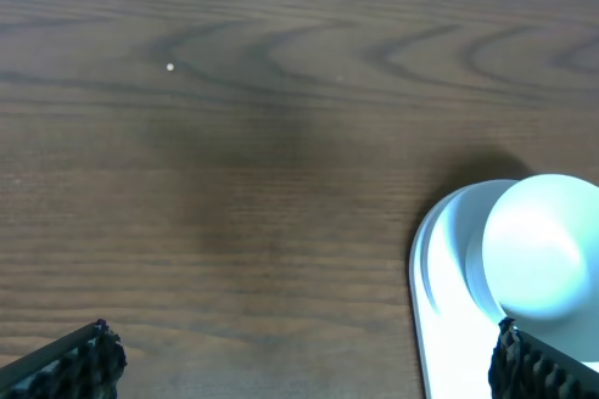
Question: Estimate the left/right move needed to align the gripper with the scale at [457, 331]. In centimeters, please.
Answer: Right by 10.5 centimeters

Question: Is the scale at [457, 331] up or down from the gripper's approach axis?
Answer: Down

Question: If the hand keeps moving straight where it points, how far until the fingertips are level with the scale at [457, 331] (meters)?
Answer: 0.144 meters

